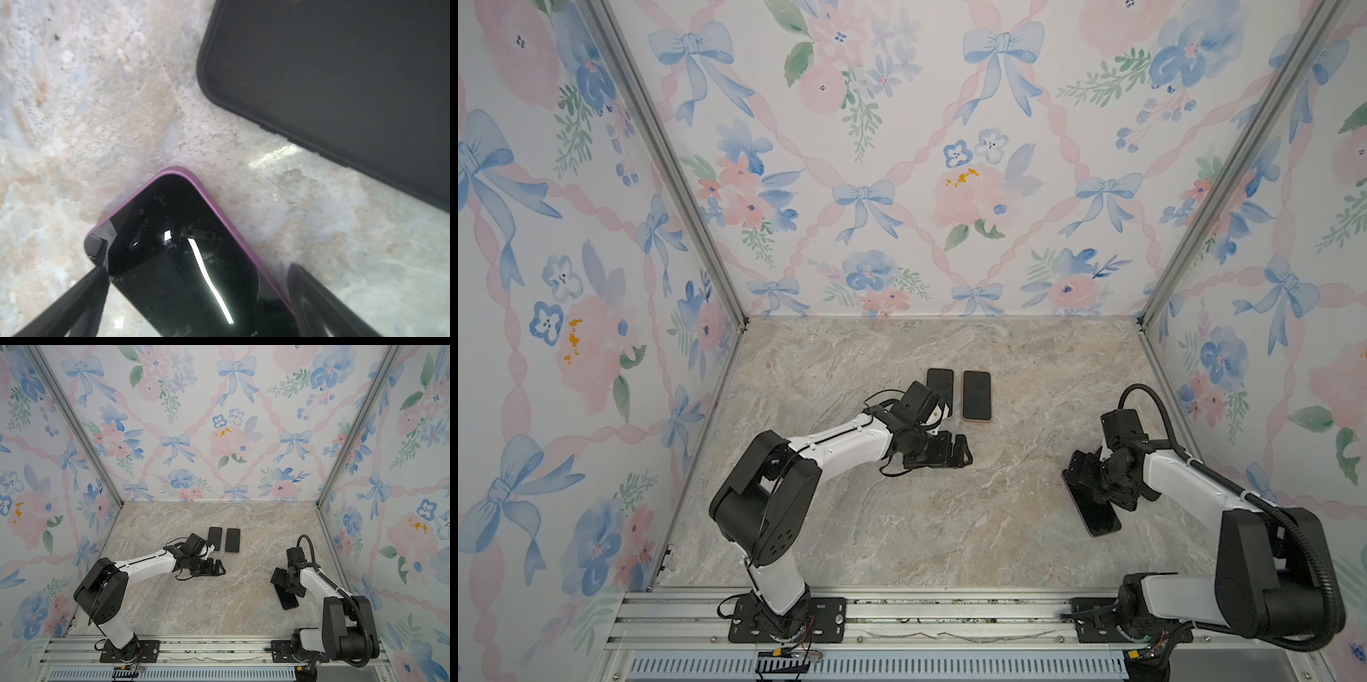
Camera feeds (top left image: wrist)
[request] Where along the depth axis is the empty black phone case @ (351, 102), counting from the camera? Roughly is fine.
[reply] That's 7 cm.
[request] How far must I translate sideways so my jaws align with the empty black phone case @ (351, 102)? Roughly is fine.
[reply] Approximately 6 cm to the right.
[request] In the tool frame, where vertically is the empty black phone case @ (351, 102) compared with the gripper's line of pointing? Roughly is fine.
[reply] 8 cm up in the wrist view.
